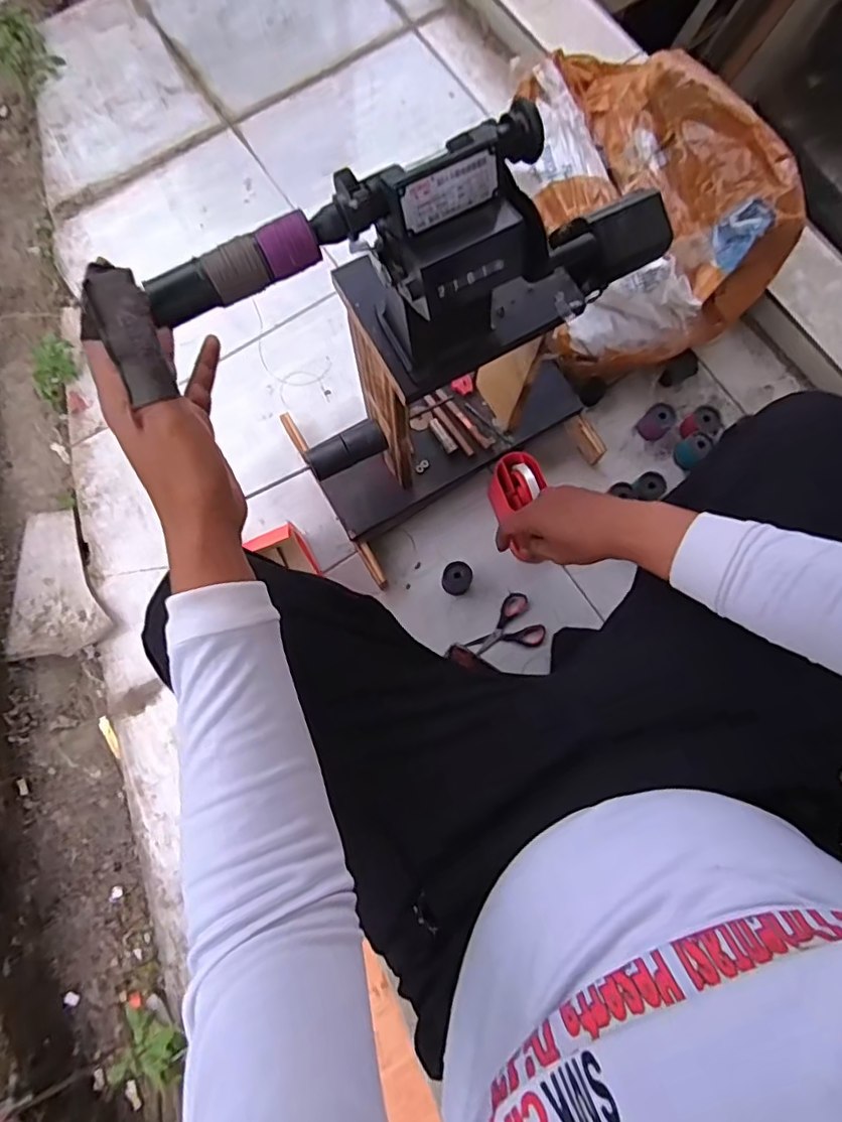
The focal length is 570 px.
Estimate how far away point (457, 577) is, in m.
0.833
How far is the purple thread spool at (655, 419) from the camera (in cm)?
90.1
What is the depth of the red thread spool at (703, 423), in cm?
90.5
